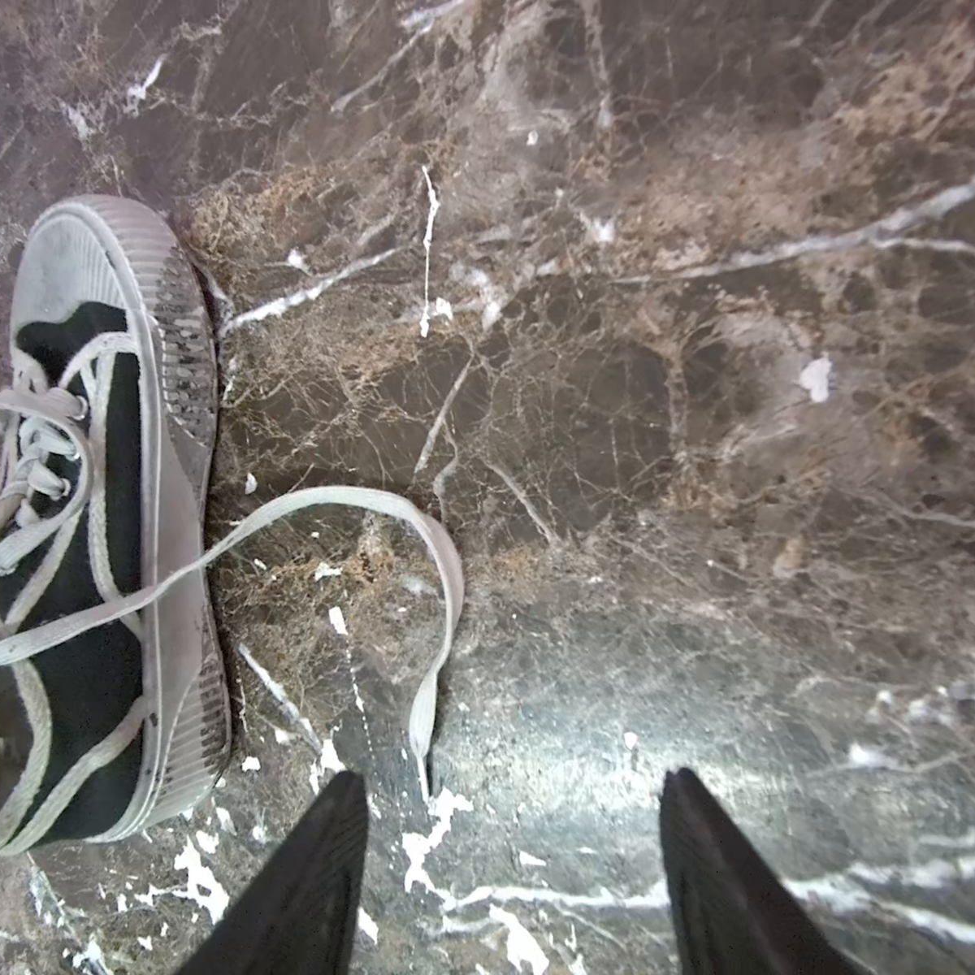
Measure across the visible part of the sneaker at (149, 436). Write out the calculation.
Real span ≈ 23.5 cm
Edges: (116, 198), (200, 798)
Span in pixels = √((200 − 116)² + (798 − 198)²) = 606 px
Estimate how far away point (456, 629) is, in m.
0.203
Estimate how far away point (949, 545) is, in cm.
14.4
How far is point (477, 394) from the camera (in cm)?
19.3
